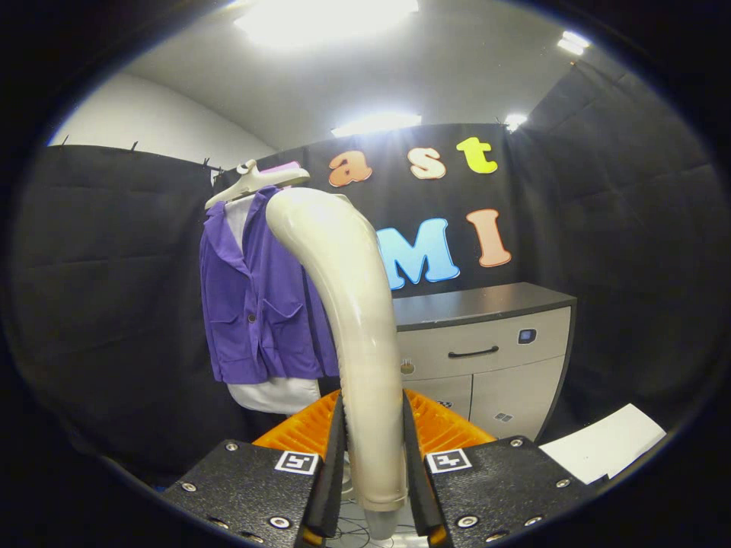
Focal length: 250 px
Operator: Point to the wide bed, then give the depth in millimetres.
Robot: Not found.
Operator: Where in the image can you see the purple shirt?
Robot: (257, 304)
